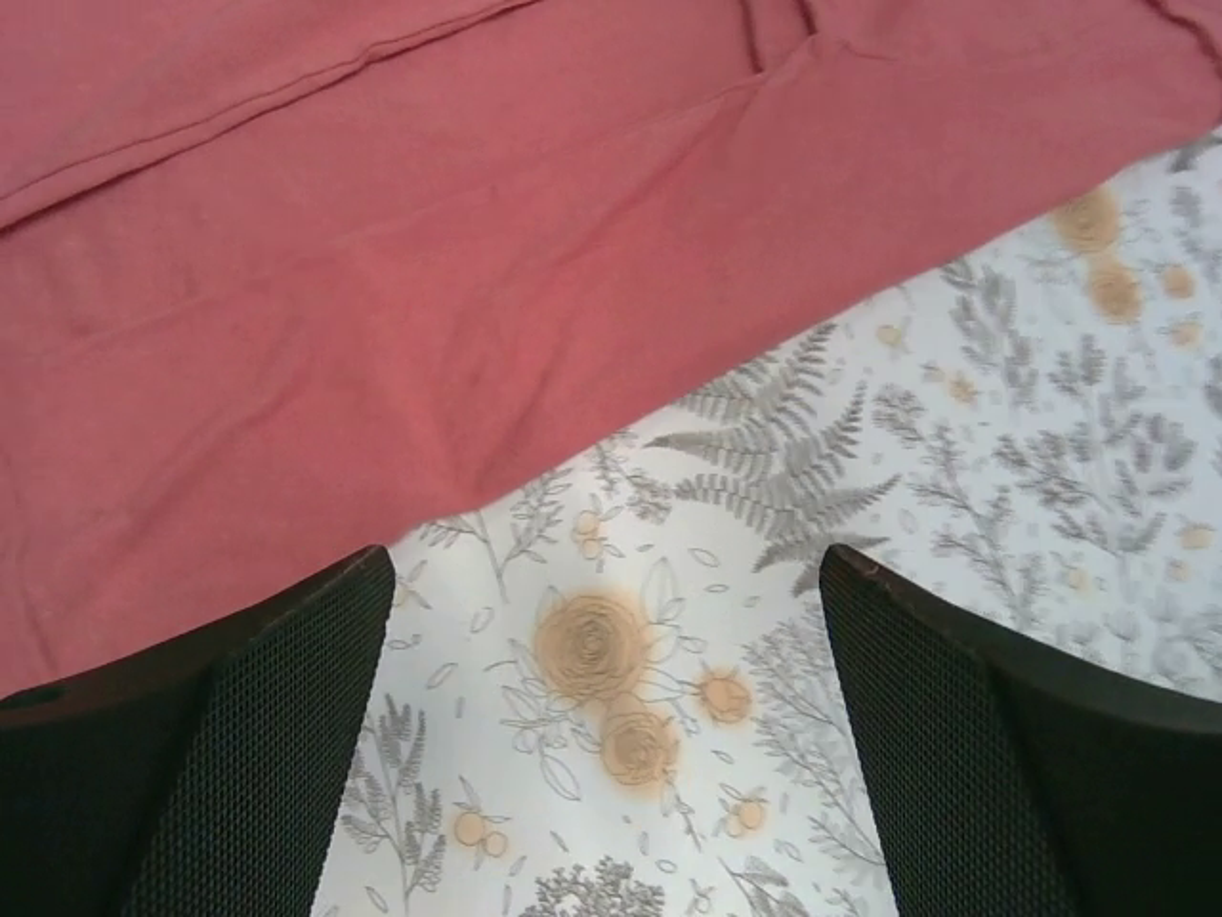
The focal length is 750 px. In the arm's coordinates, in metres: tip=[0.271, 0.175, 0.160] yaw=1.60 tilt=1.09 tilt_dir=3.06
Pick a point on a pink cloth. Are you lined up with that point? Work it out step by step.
Pink cloth: pixel (367, 287)
Where the gripper would land if lowered straight down: (537, 593)
Gap right in the image ≈ -0.070 m
Gap up in the image ≈ 0.119 m
Image right, in the arm's axes = (cos(yaw), sin(yaw)) = (cos(1.60), sin(1.60)) = (-0.029, 1.000)
Image up, in the arm's axes = (-sin(yaw), cos(yaw)) = (-1.000, -0.029)
Move = gap right · image right + gap up · image up = -0.070 · (-0.029, 1.000) + 0.119 · (-1.000, -0.029) = (-0.117, -0.073) m
New position = tip + move = (0.271, 0.175) + (-0.117, -0.073) = (0.154, 0.102) m
Length of the move = √((-0.117)² + (-0.073)²) = 0.138 m
Lined up (within 0.02 m)? 0.138 ≥ 0.02, so no
